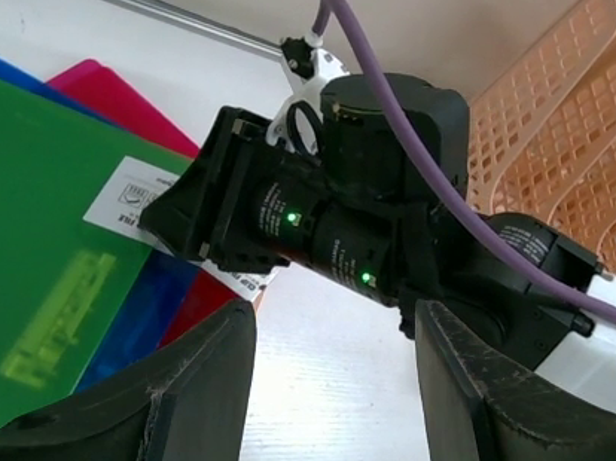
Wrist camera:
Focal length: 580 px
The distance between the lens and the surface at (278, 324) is 496 millimeters.
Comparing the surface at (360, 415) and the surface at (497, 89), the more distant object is the surface at (497, 89).
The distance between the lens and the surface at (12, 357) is 352 millimeters.
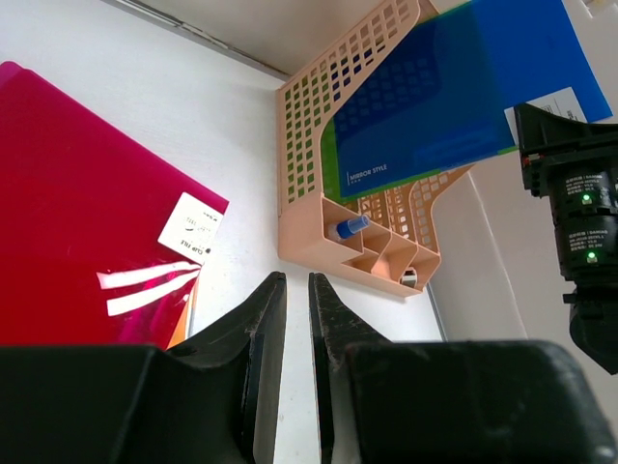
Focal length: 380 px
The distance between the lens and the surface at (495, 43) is 472 millimeters.
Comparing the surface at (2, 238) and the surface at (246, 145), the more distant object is the surface at (246, 145).
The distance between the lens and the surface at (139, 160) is 397 millimeters.
